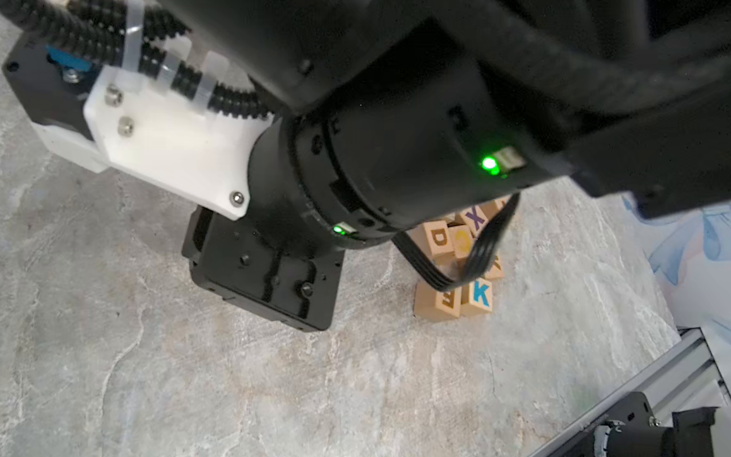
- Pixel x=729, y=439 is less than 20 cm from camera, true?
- no
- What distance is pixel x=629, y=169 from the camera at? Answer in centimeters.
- 9.1 cm
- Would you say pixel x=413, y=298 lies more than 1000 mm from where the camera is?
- no
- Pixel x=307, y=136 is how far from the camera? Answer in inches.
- 5.4 in
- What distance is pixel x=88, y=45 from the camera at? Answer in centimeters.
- 11.5 cm
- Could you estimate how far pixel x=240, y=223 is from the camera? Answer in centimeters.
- 16.7 cm
